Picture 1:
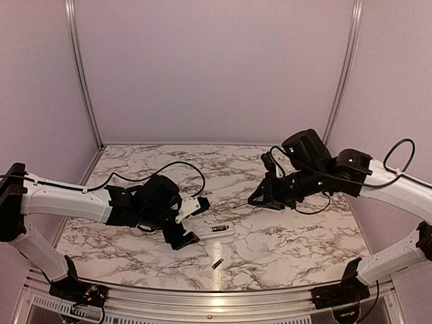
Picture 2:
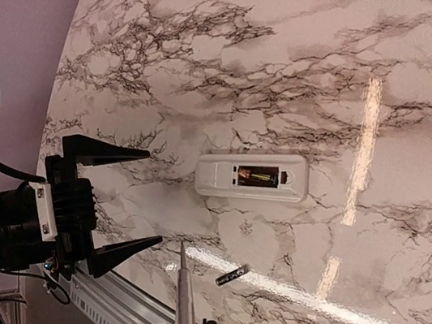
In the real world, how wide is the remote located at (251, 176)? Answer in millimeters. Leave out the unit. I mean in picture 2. 46
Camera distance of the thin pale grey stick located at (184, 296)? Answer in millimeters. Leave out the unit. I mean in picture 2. 108
